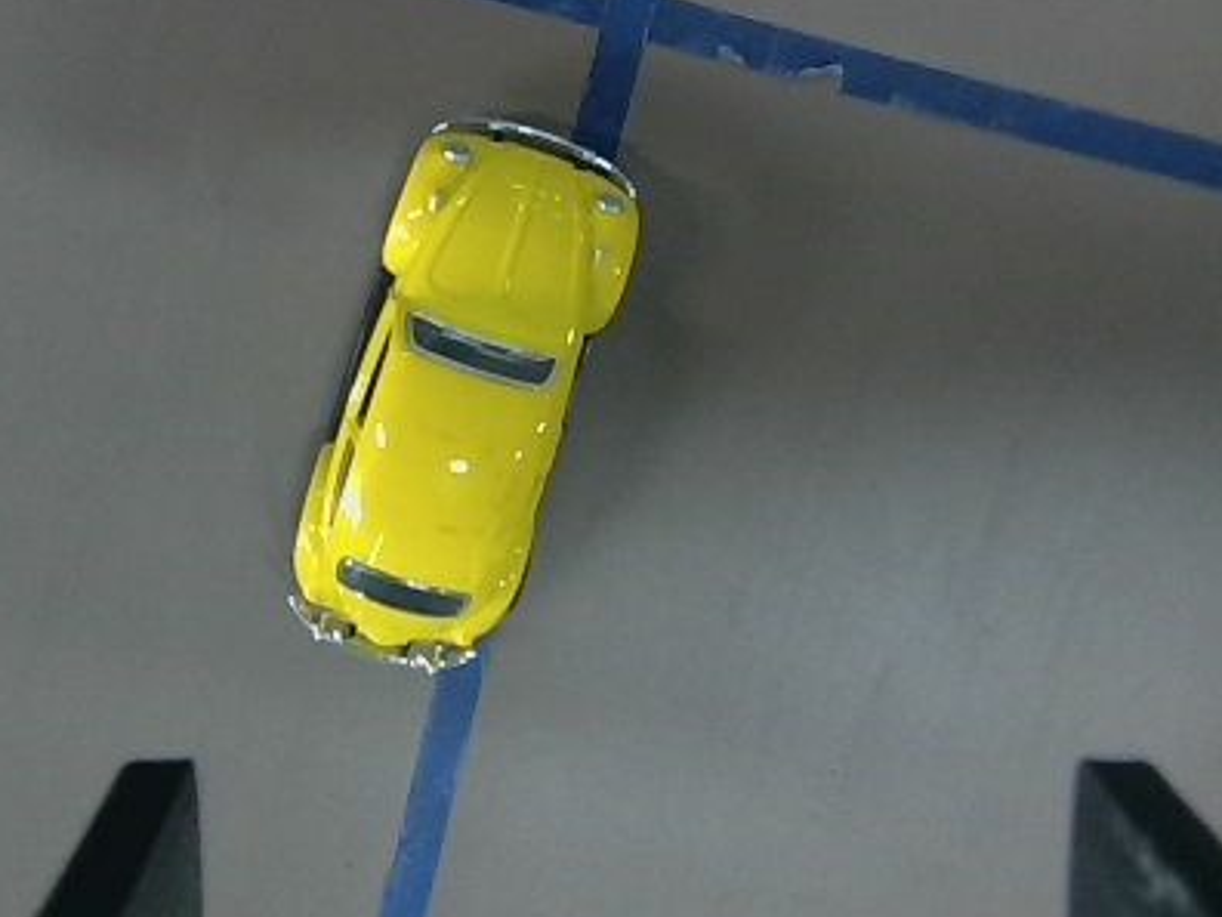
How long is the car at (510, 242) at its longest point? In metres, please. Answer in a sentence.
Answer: The maximum extent of the car at (510, 242) is roughly 0.10 m.
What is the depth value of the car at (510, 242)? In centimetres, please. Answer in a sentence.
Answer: Relative to the camera, the car at (510, 242) sits at a depth of 25 cm.
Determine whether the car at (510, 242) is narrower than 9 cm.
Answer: yes
